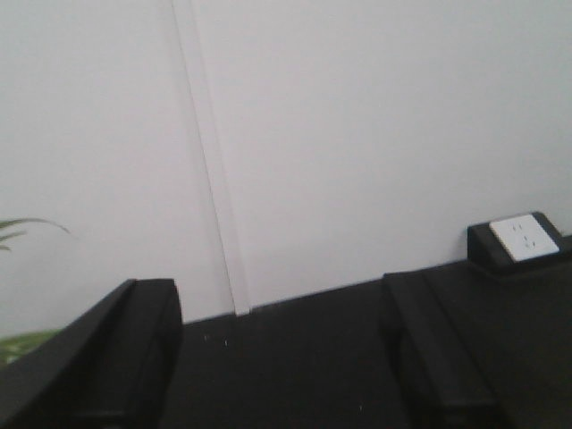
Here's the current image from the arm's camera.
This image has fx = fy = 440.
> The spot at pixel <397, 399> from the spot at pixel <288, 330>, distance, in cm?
21.0 centimeters
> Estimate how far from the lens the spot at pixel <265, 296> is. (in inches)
31.4 inches
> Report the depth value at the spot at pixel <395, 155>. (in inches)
30.2 inches
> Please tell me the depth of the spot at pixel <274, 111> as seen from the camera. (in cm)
70.4 centimeters
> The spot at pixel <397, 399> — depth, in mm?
559 millimeters
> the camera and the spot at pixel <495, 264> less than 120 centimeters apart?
yes
